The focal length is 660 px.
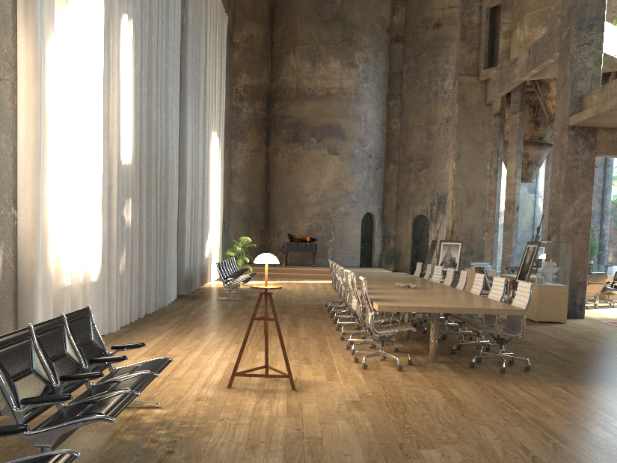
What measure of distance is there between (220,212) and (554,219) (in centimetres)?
1138

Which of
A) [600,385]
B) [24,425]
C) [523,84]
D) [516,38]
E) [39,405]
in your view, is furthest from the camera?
[523,84]

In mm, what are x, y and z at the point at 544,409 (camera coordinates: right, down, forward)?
(2093, 1570, 5628)

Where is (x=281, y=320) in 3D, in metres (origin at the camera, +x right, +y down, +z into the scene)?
(-0.47, 1.56, 11.42)

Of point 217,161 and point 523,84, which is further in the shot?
point 217,161

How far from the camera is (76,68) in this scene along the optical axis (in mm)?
7428

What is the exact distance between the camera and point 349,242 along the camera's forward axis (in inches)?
1051

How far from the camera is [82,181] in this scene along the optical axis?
7.74m

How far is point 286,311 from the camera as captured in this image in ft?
42.2

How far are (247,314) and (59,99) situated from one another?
612 centimetres

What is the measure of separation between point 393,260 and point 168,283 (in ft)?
52.2

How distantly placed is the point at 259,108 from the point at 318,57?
313 centimetres

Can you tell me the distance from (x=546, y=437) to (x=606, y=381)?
2.56m

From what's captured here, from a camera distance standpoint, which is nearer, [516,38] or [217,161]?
[516,38]

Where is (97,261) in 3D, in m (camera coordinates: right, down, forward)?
(-2.63, 0.38, 8.29)

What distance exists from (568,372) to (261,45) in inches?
897

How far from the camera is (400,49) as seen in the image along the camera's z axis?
93.9ft

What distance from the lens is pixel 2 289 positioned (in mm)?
5970

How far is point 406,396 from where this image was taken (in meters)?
5.97

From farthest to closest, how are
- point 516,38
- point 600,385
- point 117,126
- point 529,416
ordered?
point 516,38 > point 117,126 > point 600,385 > point 529,416

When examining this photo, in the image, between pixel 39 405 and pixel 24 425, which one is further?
pixel 39 405

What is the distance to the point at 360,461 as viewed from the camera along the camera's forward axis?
163 inches

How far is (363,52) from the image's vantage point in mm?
26927
